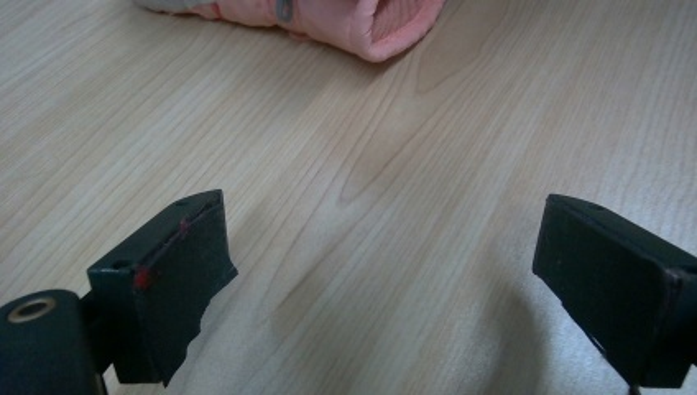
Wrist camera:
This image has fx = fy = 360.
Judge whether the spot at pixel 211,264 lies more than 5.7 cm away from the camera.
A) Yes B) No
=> A) Yes
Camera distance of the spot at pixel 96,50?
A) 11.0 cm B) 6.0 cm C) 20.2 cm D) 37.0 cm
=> C) 20.2 cm
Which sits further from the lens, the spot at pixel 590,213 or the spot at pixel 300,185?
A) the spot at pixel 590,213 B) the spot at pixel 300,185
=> B) the spot at pixel 300,185
